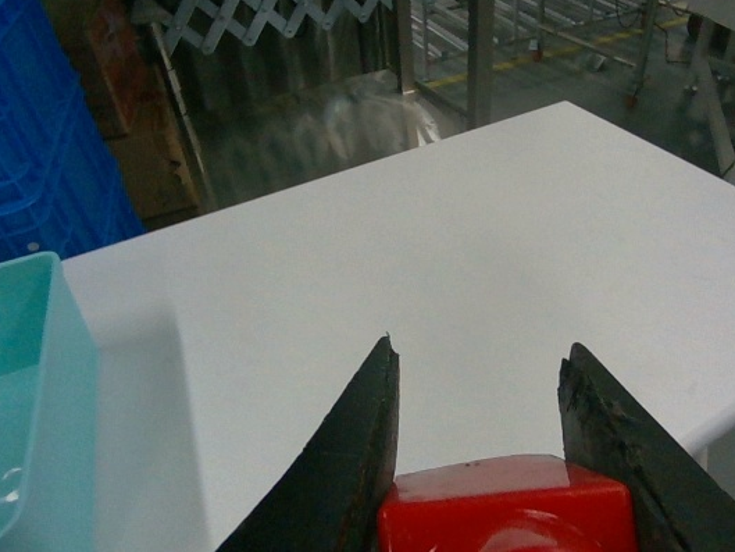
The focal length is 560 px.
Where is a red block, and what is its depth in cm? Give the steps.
Position in the image: (523, 502)
Endpoints: (384, 503), (630, 503)
Size in pixels = 630 − 384 = 246 px
True size ≈ 3.2 cm
Distance from the camera = focal length × true size / size in pixels = 560 × 3.2 / 246 = 7.3 cm
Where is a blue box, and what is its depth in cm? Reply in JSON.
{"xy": [53, 420], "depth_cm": 33.1}
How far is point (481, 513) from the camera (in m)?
0.068
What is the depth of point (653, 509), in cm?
6.5
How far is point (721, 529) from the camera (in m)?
0.062
